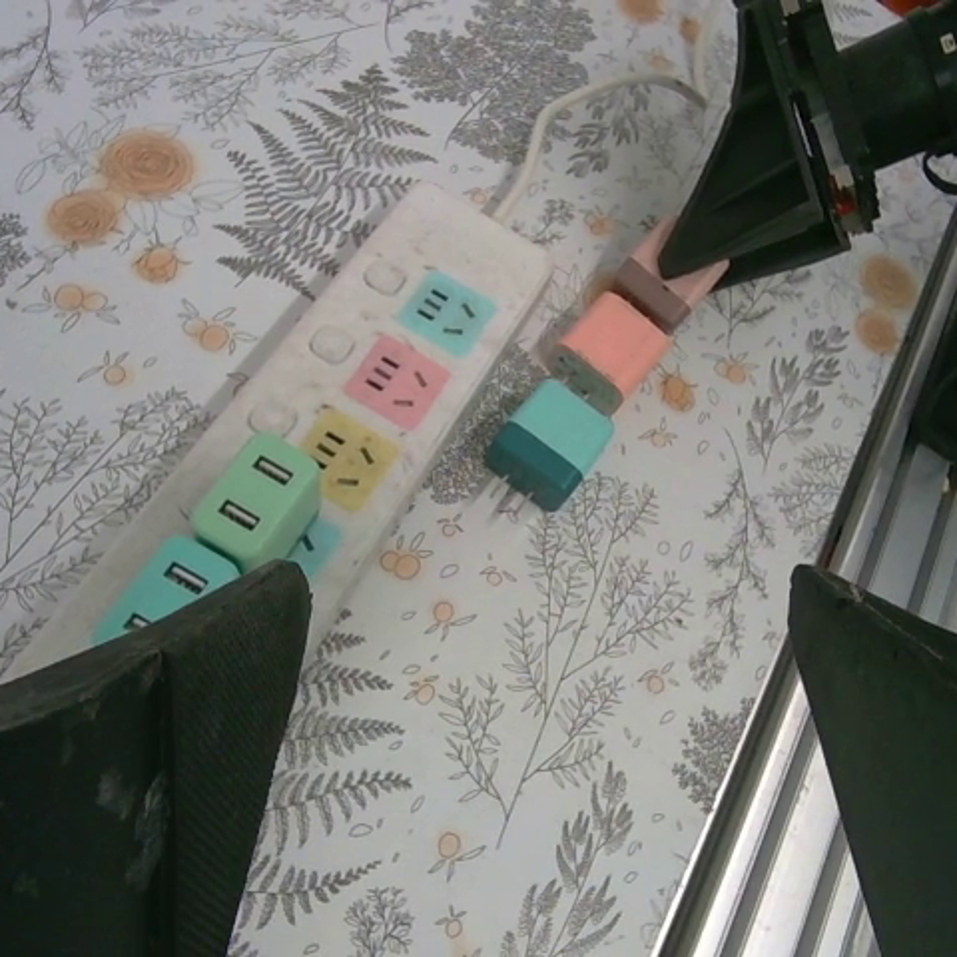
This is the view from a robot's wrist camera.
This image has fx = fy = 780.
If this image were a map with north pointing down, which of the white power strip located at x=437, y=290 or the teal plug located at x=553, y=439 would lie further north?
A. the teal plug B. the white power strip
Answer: A
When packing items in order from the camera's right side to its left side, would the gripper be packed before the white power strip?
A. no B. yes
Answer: B
